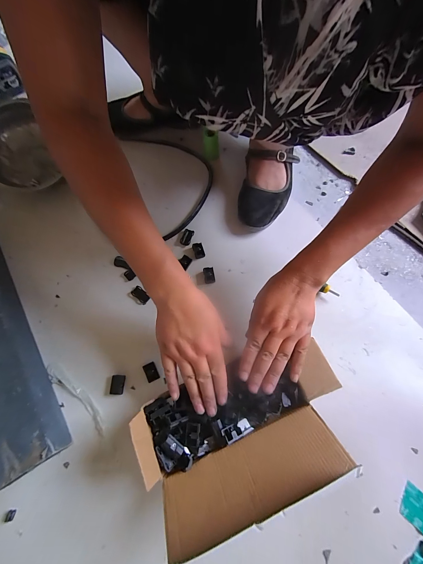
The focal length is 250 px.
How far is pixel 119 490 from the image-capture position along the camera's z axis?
34.0 cm

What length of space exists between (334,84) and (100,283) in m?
0.430

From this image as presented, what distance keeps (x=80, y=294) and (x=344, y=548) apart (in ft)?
1.773

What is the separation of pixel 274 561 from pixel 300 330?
30.1 centimetres

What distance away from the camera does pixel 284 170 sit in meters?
0.483

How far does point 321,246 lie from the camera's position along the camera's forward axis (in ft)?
1.058

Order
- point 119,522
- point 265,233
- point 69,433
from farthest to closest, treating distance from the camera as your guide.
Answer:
point 265,233, point 69,433, point 119,522

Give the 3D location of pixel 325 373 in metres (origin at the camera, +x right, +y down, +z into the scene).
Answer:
(0.160, 0.128, 0.343)

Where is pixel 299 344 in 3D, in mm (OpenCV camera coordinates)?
(122, 87, 340)

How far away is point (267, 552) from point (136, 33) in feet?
2.739

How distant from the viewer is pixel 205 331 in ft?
1.046

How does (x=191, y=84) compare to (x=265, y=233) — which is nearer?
(x=191, y=84)

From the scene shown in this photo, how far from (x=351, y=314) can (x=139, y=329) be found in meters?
0.371

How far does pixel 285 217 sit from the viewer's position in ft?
1.607

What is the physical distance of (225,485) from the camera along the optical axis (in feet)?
0.948

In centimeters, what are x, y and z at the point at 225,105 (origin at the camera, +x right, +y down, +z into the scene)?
(1.0, -12.8, 17.7)

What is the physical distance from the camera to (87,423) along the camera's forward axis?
378 millimetres

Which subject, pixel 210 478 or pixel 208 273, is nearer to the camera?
pixel 210 478

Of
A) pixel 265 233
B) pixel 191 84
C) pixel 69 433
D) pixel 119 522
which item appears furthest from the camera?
pixel 265 233

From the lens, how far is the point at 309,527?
1.086 feet

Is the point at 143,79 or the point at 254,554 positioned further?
the point at 143,79

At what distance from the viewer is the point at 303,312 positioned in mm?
335

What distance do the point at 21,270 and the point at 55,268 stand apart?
64 millimetres
